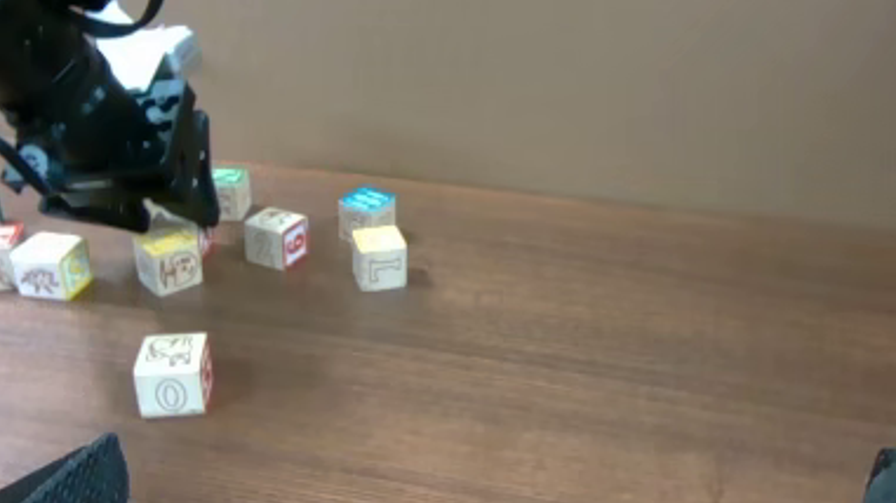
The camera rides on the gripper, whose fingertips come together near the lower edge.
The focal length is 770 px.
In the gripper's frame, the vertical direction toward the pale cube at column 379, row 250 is down.
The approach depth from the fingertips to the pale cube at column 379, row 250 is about 35.2 cm.
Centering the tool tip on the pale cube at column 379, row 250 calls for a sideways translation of 7.5 cm to the left.
